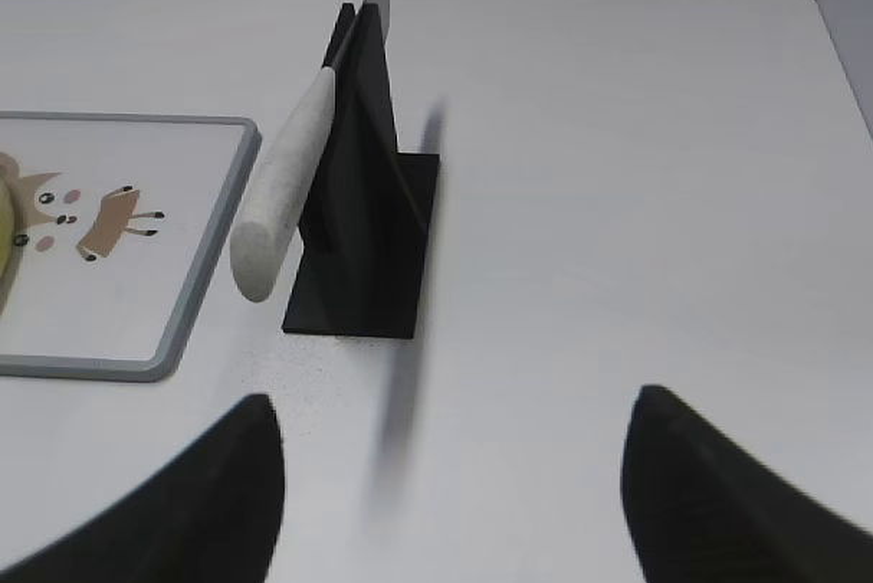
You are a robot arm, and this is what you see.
the black stand at <360, 226> separation from fingertips: 28cm
